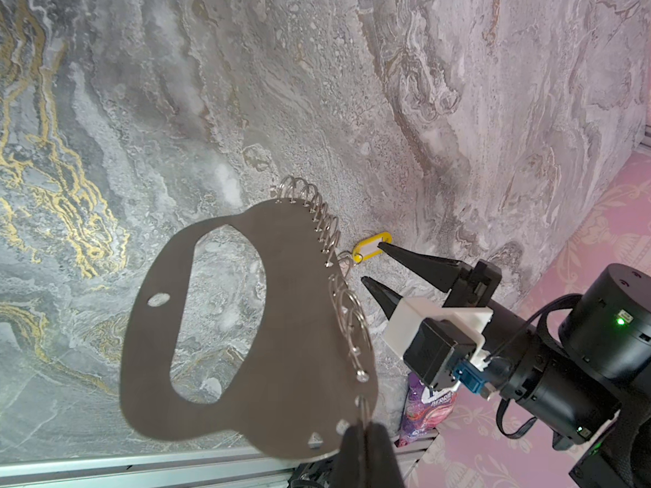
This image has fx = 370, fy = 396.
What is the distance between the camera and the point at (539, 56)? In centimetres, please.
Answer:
36.7
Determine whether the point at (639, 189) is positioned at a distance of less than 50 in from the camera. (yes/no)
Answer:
yes
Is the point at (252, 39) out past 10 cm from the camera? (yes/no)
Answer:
yes
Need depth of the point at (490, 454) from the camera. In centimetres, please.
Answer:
72.7
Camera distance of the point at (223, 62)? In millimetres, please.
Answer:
219
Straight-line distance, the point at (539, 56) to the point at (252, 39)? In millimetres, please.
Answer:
317
